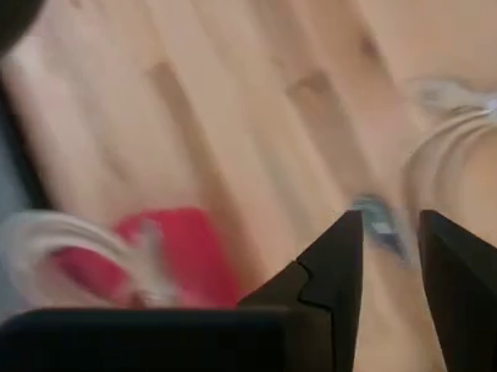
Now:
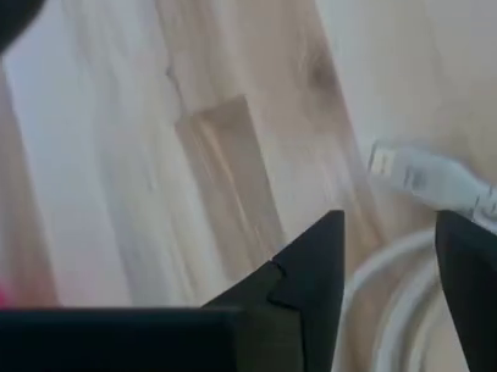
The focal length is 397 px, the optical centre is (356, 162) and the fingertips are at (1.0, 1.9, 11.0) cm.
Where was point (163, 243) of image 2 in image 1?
[292, 168]
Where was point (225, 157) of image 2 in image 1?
[319, 107]
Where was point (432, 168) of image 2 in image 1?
[441, 88]
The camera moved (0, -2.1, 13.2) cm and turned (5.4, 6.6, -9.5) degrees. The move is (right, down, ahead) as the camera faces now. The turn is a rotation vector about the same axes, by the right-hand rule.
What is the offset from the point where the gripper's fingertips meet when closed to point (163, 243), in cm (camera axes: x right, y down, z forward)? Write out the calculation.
Match in image 1: (292, 168)
Lens distortion: small
Corrected for the turn = (292, 168) rotated by (-5.4, -6.6, 9.5) degrees = (240, 191)
Disparity in x = 240 - 163 = 77 px
Pixels from centre = 240 - 356 = -116 px
Depth = (focal length * move right - pixels from centre * move ahead) / disparity = (397 * 0 - (-116) * 13.2) / 77 = (0 - (-1531.2)) / 77 = 1531.2 / 77 = 19.9 cm
Right of the camera = (x - centre x) * depth / focal length = (163 - 356) * 19.9 / 397 = -9.7 cm
Down from the camera = (y - centre y) * depth / focal length = (243 - 162) * 19.9 / 397 = 4.1 cm
From the fingertips = (right, down, depth) - fingertips = (-9.7, 4.1, 19.9) - (1.0, 1.9, 11.0) = (-10.7, 2.2, 8.9) cm
Between the fingers? no
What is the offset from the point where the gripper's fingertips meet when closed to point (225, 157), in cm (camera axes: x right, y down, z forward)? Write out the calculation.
Match in image 1: (319, 107)
Lens distortion: small
Corrected for the turn = (319, 107) rotated by (-5.4, -6.6, 9.5) degrees = (280, 135)
Disparity in x = 280 - 225 = 55 px
Pixels from centre = 280 - 356 = -76 px
Depth = (focal length * move right - pixels from centre * move ahead) / disparity = (397 * 0 - (-76) * 13.2) / 55 = (0 - (-1003.2)) / 55 = 1003.2 / 55 = 18.2 cm
Right of the camera = (x - centre x) * depth / focal length = (225 - 356) * 18.2 / 397 = -6.0 cm
Down from the camera = (y - centre y) * depth / focal length = (157 - 162) * 18.2 / 397 = -0.2 cm
From the fingertips = (right, down, depth) - fingertips = (-6.0, -0.2, 18.2) - (1.0, 1.9, 11.0) = (-7.0, -2.1, 7.2) cm
Between the fingers? no
